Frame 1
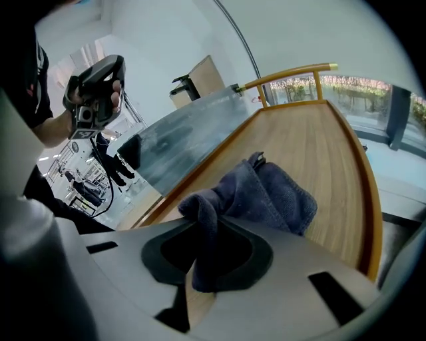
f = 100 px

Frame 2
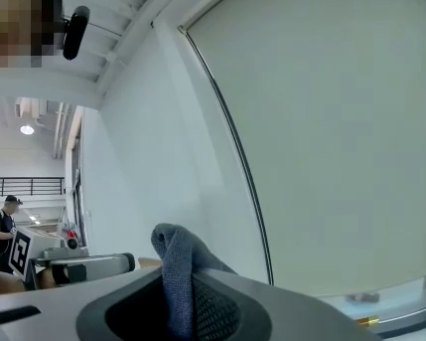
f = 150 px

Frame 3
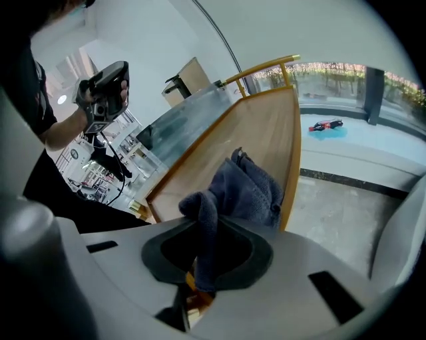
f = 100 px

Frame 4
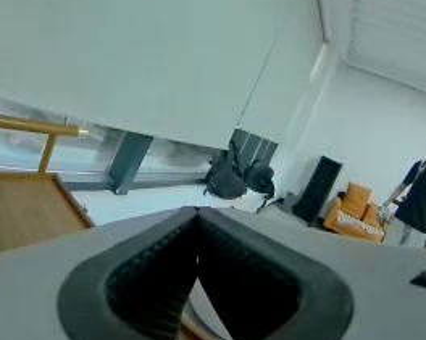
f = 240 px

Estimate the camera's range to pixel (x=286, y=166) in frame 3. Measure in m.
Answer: 0.127
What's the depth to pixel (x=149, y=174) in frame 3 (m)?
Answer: 1.633
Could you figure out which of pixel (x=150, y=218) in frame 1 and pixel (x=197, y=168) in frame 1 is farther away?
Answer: pixel (x=197, y=168) in frame 1
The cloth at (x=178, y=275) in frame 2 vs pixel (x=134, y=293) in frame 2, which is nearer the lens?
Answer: pixel (x=134, y=293) in frame 2
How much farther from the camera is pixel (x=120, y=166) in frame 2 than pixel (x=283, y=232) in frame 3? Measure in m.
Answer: 0.975
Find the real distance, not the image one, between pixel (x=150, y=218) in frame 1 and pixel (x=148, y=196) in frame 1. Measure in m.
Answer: 1.371
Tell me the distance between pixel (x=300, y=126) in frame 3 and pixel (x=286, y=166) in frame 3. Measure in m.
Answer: 0.101
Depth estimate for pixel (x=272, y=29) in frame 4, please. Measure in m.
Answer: 1.558
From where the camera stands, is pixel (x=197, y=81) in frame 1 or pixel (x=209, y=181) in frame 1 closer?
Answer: pixel (x=209, y=181) in frame 1
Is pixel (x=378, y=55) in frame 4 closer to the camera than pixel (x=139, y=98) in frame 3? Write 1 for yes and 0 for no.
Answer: 0
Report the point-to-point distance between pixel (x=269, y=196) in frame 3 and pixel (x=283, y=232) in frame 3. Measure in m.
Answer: 0.052
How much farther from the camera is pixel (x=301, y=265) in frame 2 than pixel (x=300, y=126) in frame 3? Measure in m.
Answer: 0.368
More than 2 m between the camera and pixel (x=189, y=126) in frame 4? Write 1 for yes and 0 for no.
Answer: 0
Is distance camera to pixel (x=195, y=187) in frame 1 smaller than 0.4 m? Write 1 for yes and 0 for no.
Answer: 1
